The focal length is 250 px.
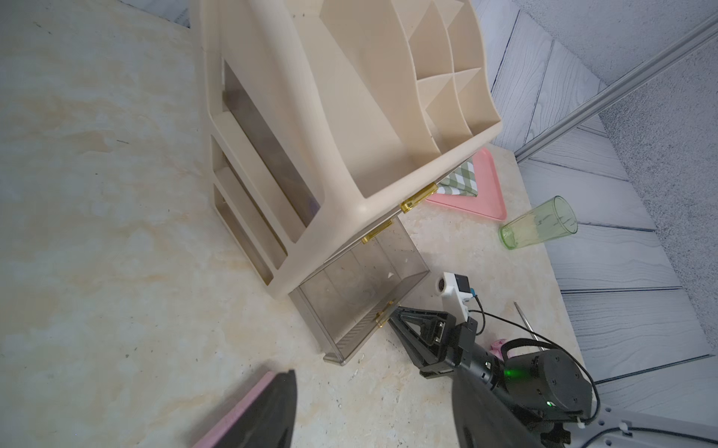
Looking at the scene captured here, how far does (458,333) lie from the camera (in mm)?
310

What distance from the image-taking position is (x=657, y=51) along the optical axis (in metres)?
0.566

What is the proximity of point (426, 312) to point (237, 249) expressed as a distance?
0.862 feet

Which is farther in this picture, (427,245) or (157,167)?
(427,245)

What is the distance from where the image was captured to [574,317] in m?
0.704

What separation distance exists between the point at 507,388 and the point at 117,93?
1.942 ft

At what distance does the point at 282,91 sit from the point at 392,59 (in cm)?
9.0

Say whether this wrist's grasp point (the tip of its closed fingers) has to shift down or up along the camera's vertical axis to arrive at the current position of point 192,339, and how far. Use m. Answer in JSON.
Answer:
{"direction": "down", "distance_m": 0.056}

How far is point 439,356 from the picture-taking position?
0.306 metres

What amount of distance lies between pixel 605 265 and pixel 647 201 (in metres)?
0.165

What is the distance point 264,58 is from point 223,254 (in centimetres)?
25.5

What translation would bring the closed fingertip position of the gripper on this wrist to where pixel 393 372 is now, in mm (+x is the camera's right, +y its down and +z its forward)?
(39, 139, 282)

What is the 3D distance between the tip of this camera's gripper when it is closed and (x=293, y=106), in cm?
11.2

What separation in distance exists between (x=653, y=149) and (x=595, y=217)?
17.6cm

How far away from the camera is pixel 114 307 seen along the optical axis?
255 mm

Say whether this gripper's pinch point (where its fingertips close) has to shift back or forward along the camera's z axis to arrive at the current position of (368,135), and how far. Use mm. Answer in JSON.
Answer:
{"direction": "forward", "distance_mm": 89}

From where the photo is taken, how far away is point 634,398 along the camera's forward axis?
1.975ft

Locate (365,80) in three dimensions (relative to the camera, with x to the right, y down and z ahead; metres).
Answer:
(-0.001, -0.112, 0.192)

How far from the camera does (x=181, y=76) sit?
0.365m

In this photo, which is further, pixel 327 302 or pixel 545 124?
pixel 545 124

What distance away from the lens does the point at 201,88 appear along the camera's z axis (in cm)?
17.4

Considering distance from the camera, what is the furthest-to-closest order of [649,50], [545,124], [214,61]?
[545,124], [649,50], [214,61]

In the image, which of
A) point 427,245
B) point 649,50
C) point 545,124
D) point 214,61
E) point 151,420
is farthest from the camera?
point 545,124

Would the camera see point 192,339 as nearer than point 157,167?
Yes

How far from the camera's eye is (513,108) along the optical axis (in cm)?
67.6

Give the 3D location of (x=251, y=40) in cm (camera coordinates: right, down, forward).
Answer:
(-5.9, -9.4, 12.7)

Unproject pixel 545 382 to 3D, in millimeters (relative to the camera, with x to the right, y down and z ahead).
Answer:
(183, 141, 260)
